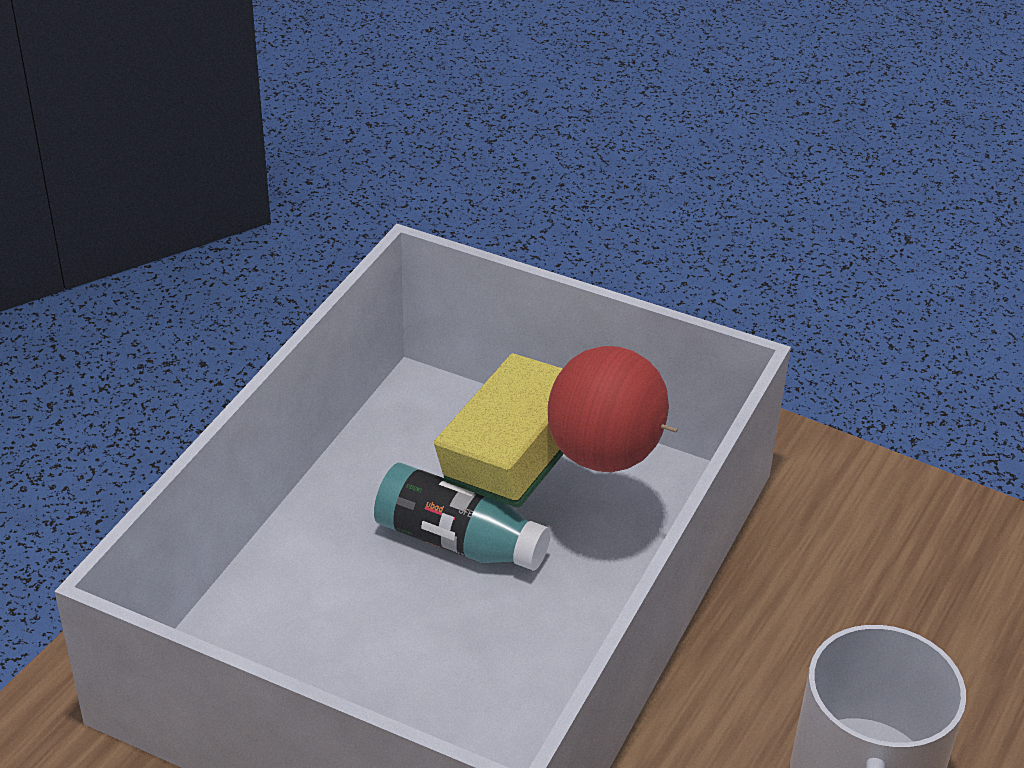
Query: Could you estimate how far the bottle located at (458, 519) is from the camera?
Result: 115.3 cm
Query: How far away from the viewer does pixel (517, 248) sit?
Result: 272.9 cm
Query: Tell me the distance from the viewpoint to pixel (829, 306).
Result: 263.6 cm
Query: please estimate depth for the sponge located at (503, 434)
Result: 114.1 cm
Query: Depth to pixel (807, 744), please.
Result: 101.2 cm
